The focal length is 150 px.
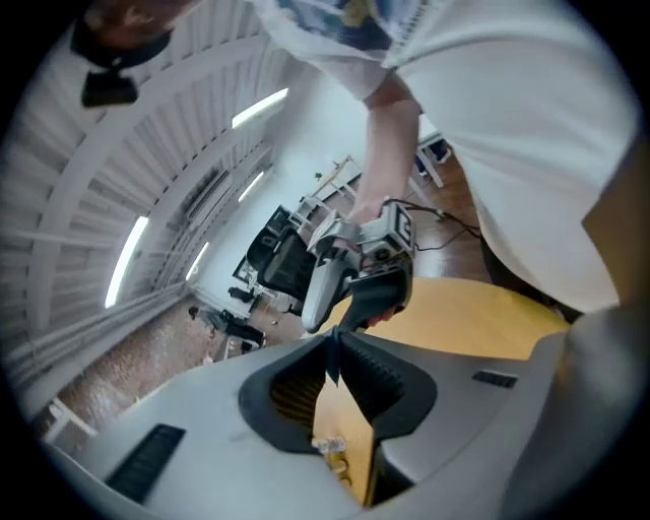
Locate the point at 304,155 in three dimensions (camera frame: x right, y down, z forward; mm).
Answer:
(-715, -2987, 4067)

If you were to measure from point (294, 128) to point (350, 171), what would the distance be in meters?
1.929

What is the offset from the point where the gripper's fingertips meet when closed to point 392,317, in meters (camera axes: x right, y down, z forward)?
(0.163, 0.110, 0.265)

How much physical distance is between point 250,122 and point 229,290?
495.6 cm

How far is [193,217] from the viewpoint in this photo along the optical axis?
2632 mm

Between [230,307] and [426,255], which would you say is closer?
[426,255]

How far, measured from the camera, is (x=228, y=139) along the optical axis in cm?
214.7

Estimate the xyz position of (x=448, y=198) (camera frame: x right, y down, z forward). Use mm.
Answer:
(1317, -632, 1373)

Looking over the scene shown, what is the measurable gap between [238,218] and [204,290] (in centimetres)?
272.7

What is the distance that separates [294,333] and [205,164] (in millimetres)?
3263

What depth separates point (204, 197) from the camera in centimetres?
273.9

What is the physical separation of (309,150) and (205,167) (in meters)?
2.804

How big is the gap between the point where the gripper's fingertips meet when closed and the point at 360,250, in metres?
0.103

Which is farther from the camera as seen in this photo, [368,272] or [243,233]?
[243,233]

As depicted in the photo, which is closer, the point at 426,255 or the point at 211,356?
the point at 426,255

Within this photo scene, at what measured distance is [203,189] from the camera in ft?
9.430

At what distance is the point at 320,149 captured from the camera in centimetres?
371.7

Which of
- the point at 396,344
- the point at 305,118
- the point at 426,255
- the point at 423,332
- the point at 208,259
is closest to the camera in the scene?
the point at 396,344

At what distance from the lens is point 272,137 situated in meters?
3.699

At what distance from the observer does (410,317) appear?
1.100ft

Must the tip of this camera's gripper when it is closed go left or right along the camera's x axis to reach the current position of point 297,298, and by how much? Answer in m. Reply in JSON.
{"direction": "left", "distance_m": 0.249}

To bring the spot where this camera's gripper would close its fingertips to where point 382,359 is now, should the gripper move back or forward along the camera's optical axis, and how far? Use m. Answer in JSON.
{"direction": "back", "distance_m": 0.033}

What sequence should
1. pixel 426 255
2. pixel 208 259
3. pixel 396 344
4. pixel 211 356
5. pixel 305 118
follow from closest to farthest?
pixel 396 344
pixel 426 255
pixel 211 356
pixel 305 118
pixel 208 259

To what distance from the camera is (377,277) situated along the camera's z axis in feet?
0.608

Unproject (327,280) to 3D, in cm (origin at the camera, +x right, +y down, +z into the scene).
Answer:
(-0.1, 2.7, 16.6)

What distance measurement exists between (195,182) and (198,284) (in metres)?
3.783

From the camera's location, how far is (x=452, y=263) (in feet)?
3.550
